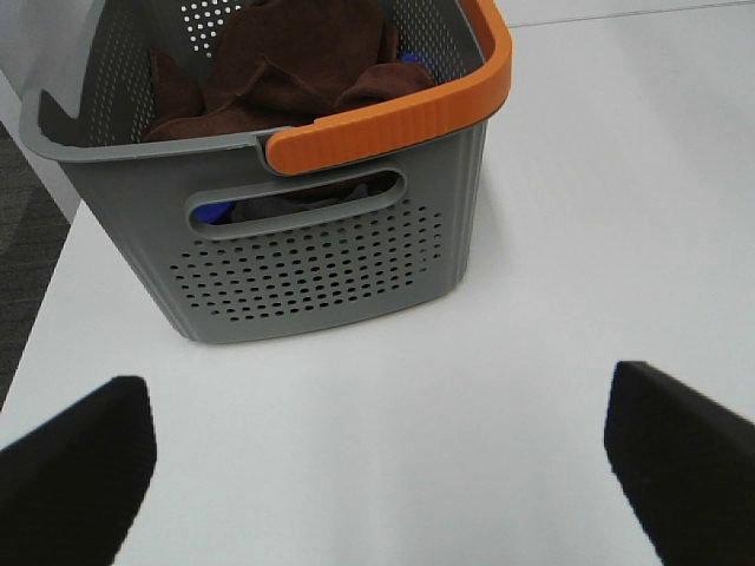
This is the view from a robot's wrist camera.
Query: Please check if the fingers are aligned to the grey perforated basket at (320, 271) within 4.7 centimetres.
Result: No
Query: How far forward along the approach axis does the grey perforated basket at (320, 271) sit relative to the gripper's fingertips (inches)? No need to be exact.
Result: Around 10 inches to go.
